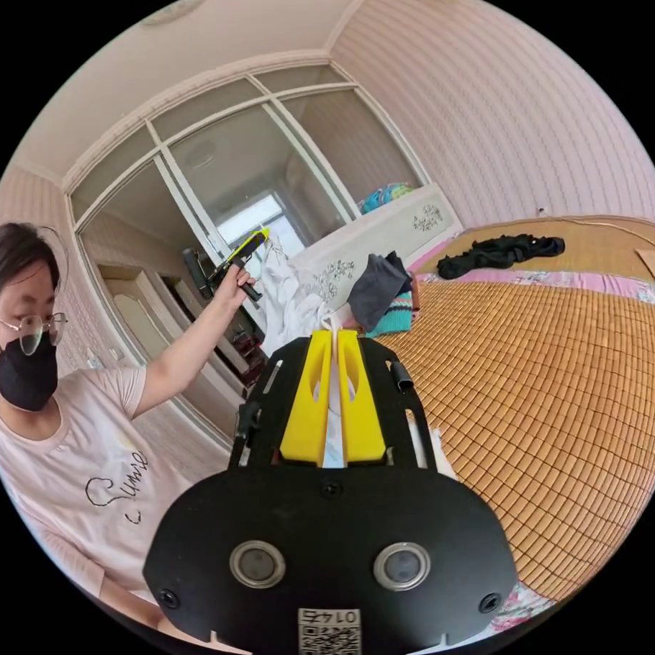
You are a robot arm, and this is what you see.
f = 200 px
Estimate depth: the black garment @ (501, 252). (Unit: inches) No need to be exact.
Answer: 32 in
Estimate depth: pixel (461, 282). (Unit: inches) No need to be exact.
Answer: 37 in
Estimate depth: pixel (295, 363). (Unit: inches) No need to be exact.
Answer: 4 in
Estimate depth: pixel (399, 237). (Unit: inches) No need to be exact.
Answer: 57 in
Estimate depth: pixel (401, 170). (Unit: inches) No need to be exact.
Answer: 60 in
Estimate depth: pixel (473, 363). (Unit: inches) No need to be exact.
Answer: 21 in
